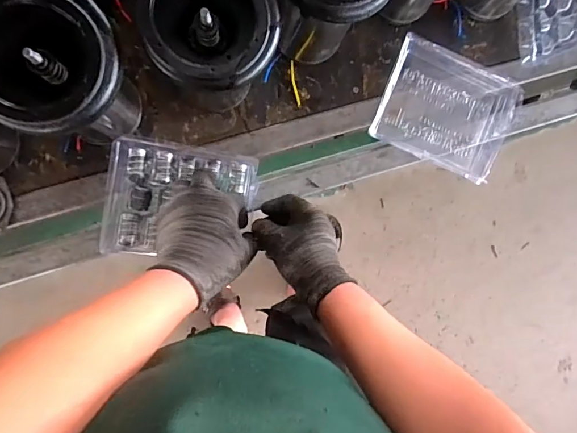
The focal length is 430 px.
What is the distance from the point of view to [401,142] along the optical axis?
1.877 feet

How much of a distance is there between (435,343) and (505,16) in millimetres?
1136

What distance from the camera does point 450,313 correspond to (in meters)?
1.445

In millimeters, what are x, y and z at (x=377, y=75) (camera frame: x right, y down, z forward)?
(123, -194, 581)

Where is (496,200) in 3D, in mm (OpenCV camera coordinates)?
(728, -57, 1453)

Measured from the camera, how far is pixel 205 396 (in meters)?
0.284

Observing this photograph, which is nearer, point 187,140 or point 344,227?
point 187,140

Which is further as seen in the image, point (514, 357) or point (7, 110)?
point (514, 357)

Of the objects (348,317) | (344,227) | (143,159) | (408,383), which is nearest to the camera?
(408,383)

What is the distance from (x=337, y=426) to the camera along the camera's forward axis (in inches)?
11.68

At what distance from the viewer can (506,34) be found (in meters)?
0.600

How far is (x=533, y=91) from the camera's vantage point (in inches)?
35.03

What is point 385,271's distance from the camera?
141.7 cm

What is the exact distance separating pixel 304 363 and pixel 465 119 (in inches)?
16.55

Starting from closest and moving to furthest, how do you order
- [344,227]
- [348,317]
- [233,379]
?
[233,379]
[348,317]
[344,227]

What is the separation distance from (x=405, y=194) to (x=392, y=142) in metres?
0.871

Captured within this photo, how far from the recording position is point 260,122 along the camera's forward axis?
1.865 feet

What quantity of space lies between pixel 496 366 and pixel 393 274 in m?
0.505

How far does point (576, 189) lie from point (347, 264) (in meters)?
0.875

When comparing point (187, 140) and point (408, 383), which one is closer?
point (408, 383)

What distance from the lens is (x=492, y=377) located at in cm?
146.1

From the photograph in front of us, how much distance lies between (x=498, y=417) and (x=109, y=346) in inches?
11.95

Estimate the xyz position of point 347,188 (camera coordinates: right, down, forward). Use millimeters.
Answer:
(194, -92, 1381)
